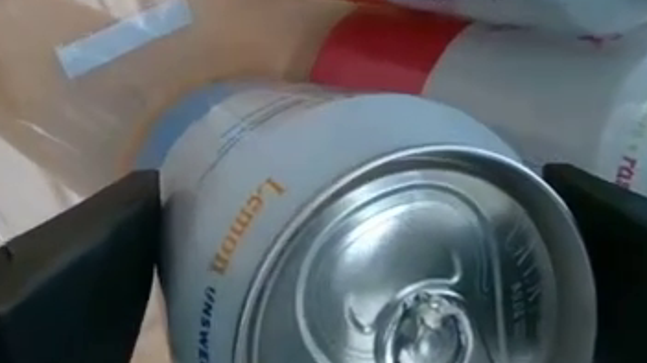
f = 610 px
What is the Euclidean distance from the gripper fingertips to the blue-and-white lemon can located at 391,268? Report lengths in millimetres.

approx. 28 mm

